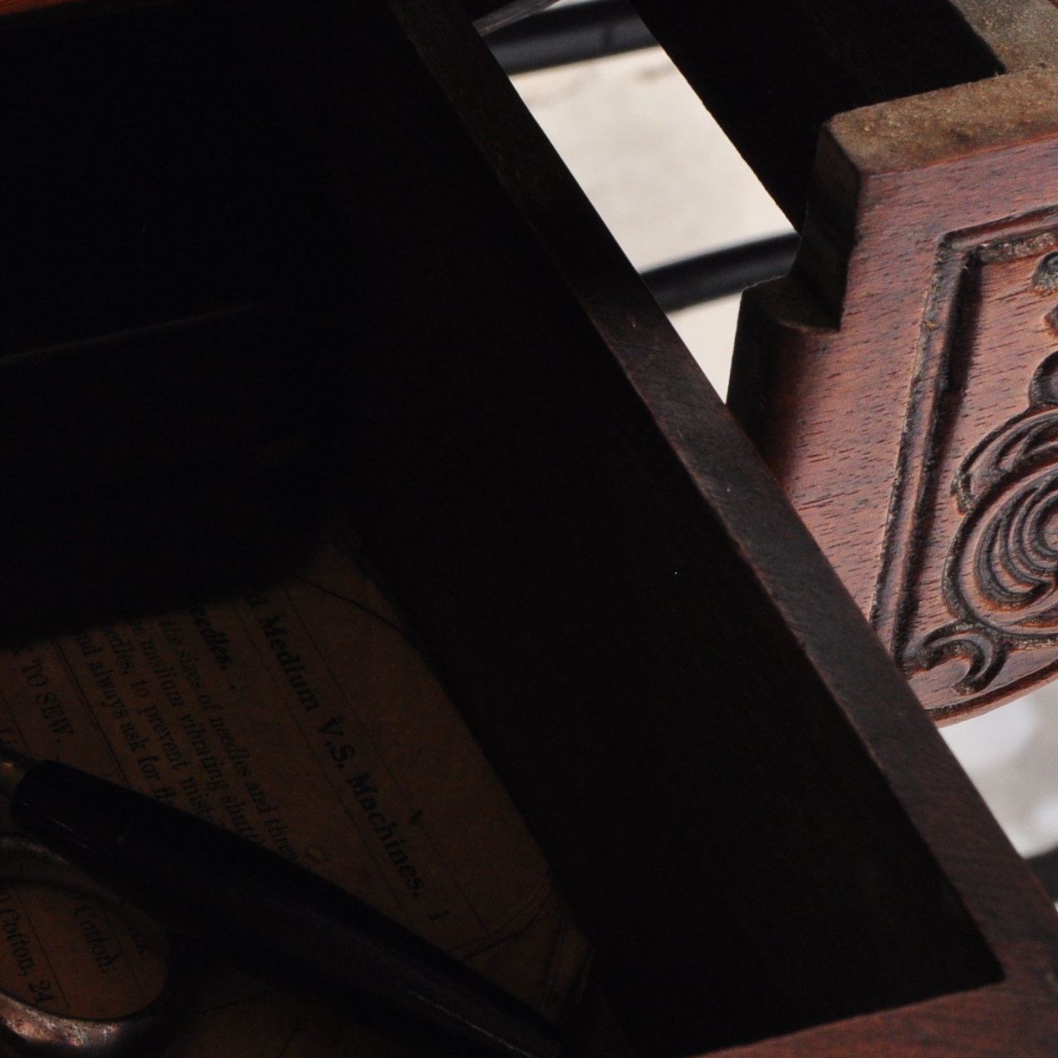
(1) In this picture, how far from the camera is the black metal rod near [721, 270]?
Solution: 0.701 meters.
